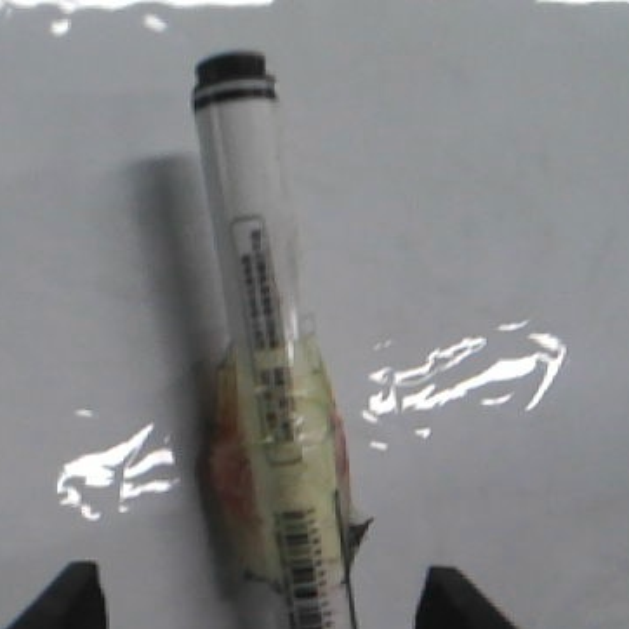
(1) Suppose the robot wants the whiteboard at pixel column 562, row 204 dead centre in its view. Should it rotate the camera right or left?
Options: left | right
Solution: right
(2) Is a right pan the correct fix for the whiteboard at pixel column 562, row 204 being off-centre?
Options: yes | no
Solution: yes
